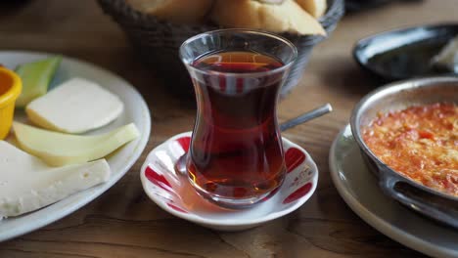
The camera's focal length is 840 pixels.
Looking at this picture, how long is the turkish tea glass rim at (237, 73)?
around 66 millimetres
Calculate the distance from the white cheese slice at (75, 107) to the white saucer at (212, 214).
Looks like 146 millimetres.
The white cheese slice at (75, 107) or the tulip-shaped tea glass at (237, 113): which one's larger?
Looks like the tulip-shaped tea glass.
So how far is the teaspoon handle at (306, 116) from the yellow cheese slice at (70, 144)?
They're about 154 millimetres apart.
